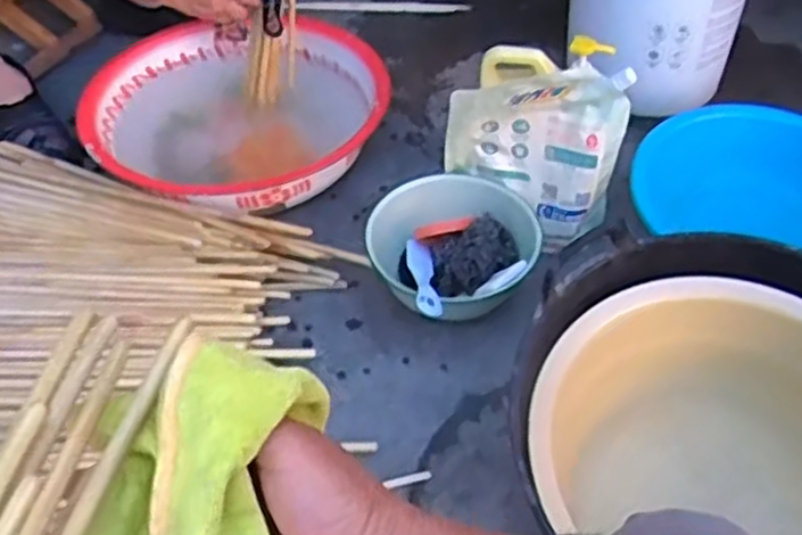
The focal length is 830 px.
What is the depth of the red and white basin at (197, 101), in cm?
115.1
